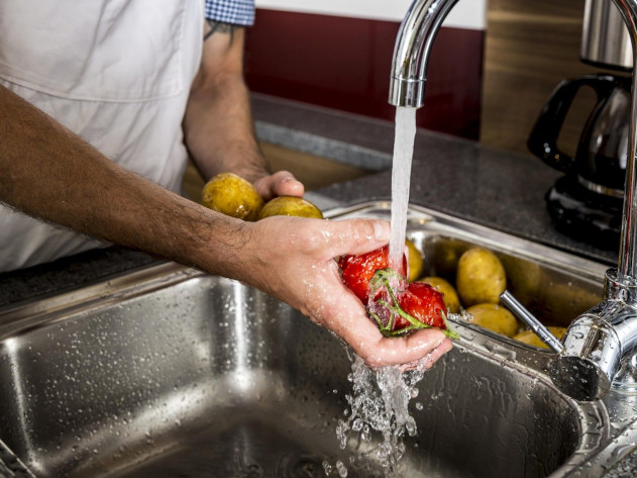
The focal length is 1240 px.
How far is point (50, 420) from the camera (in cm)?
133.7
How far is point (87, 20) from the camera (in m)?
1.459
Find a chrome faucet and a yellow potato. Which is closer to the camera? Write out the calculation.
Chrome faucet: at (635, 280), depth ≈ 116.0 cm
Yellow potato: at (290, 207), depth ≈ 133.1 cm
Comparison: 116.0 < 133.1
Closer to the camera: chrome faucet
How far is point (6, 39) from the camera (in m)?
1.404
